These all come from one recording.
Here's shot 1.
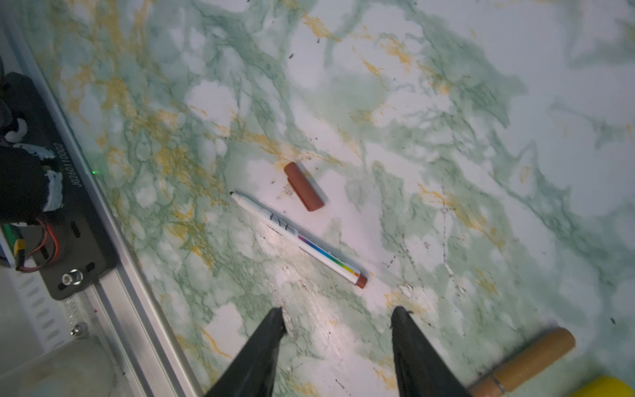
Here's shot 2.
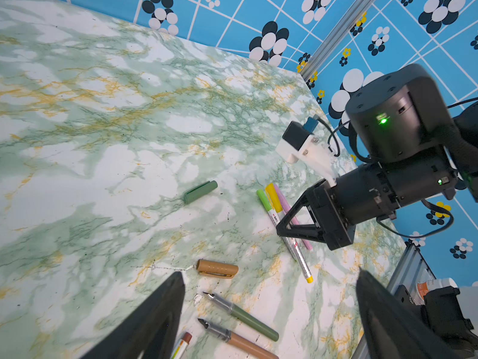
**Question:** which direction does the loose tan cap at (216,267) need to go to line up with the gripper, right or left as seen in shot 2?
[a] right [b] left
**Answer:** a

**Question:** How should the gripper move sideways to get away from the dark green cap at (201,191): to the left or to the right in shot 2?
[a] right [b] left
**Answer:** a

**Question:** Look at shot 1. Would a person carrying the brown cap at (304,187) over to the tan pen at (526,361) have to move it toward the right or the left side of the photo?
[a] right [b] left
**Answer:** a

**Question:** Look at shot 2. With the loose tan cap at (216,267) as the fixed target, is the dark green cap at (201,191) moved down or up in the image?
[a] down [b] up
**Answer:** a

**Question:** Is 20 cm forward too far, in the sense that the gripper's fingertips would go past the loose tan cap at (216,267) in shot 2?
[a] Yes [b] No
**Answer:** a

